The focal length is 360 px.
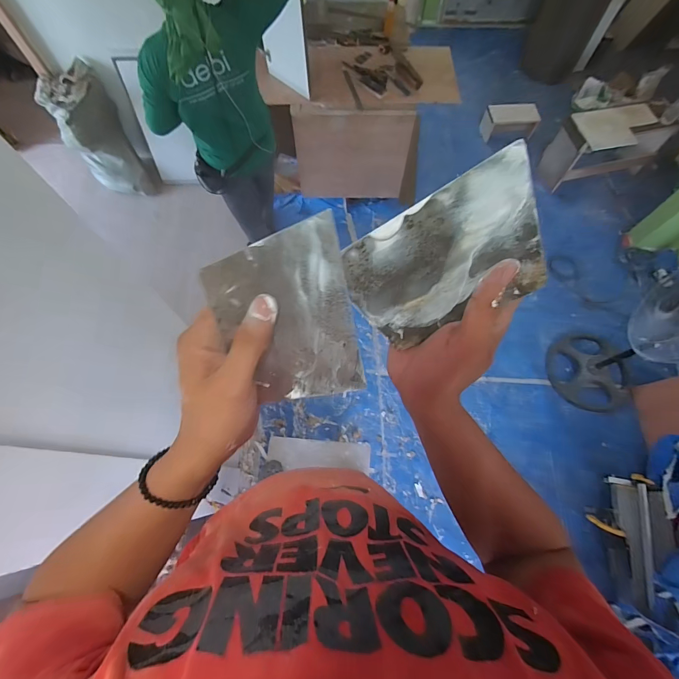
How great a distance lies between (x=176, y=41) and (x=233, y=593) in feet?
5.004

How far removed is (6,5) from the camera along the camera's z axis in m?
1.747

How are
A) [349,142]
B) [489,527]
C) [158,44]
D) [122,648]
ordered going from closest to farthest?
[122,648]
[489,527]
[158,44]
[349,142]

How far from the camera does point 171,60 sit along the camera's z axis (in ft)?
3.909

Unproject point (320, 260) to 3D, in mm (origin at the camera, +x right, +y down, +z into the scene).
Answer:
(-14, -58, 261)

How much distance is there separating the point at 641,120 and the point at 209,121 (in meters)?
2.290

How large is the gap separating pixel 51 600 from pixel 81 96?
267.4 cm

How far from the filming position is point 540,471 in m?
1.904

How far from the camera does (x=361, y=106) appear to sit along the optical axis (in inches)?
72.37

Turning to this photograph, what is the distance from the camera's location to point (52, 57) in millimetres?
1958

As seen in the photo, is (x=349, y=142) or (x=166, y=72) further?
(x=349, y=142)

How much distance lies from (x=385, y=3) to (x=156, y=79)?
1.457 m

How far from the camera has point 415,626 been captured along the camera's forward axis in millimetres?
234

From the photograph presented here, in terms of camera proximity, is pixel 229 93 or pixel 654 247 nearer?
pixel 229 93

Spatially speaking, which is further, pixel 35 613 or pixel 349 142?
pixel 349 142

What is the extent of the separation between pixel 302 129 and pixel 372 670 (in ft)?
7.319

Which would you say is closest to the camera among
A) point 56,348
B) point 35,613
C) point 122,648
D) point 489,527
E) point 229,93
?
point 122,648

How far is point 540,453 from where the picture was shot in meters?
1.914

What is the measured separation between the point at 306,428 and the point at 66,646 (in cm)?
178.0

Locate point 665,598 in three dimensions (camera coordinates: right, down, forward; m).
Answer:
(1.138, 0.905, 1.253)

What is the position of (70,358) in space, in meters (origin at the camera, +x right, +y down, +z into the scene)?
(-0.408, 0.029, 0.544)

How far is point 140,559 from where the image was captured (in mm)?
322

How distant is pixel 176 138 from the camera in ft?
7.643
